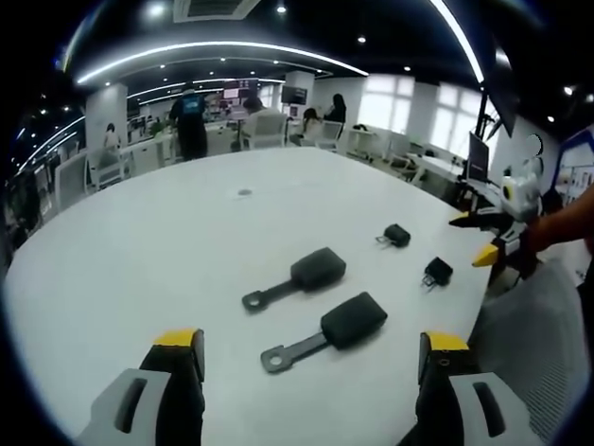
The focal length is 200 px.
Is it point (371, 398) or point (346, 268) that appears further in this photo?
point (346, 268)

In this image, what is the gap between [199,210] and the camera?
456 millimetres

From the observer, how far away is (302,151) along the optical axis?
114.3 cm

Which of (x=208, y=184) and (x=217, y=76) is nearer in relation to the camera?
(x=208, y=184)

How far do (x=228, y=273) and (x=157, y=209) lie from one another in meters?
0.330

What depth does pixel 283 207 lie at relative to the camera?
0.496 m

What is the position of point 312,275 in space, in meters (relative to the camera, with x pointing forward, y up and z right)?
(0.277, -0.074, 0.022)

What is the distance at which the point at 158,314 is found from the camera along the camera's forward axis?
0.696ft

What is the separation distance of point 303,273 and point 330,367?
0.137m

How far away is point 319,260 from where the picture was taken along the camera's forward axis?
0.981ft

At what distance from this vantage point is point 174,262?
30.3 centimetres

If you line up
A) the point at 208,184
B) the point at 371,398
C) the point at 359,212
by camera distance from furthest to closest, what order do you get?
the point at 208,184 > the point at 359,212 > the point at 371,398

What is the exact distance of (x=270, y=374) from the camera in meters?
0.172

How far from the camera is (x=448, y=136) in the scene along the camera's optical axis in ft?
10.979

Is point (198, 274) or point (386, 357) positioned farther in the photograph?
point (198, 274)

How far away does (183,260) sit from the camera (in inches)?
12.19

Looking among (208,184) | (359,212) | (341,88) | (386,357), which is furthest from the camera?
(341,88)

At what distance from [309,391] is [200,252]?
0.288 meters

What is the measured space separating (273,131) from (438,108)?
4.128 meters

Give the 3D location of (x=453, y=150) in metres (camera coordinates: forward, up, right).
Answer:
(3.347, 1.768, 3.530)

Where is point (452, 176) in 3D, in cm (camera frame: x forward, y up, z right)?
(167.2, 54.8, 168.3)

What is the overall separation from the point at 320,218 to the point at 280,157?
0.596 m

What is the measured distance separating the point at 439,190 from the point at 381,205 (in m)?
2.235
